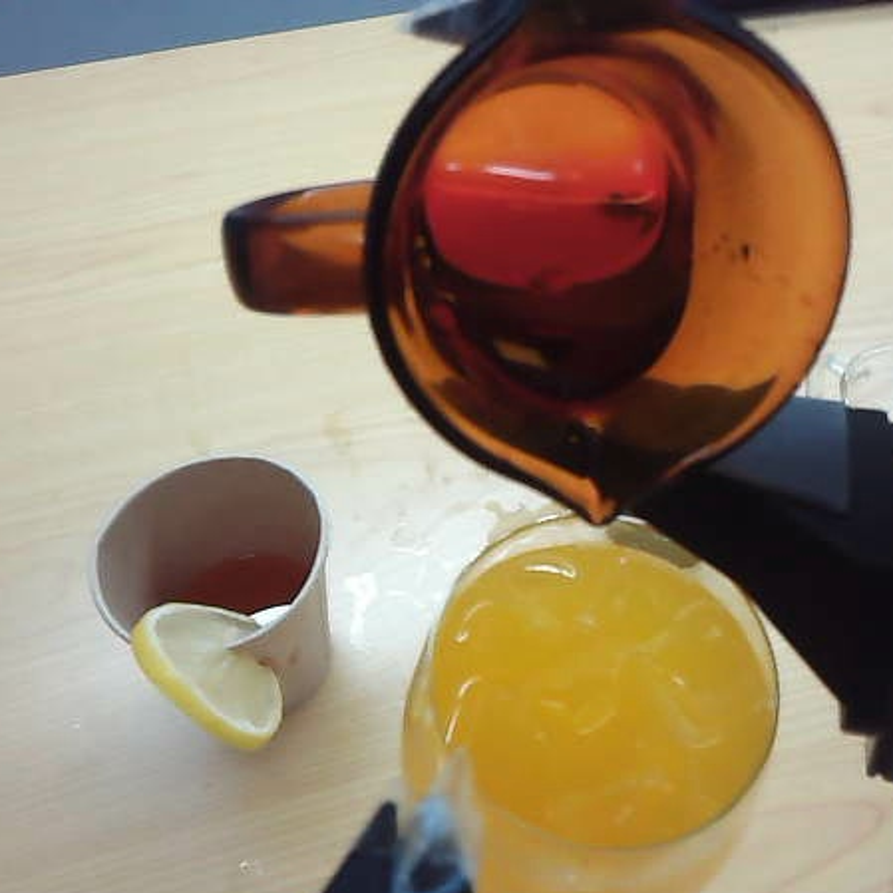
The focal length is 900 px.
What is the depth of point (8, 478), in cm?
41.9
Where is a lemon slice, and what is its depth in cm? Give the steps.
Pixel: (227, 691)
Opposite edges: (158, 606), (277, 726)
Span in pixels = √((277 − 158)² + (726 − 606)²) = 169 px
Physical span ≈ 5.2 cm
Distance = focal length × physical span / span in pixels = 900 × 5.2 / 169 = 27.7 cm
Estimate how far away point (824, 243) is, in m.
0.108
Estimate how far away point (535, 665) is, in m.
0.171
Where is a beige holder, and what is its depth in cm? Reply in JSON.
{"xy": [209, 512], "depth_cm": 33.1}
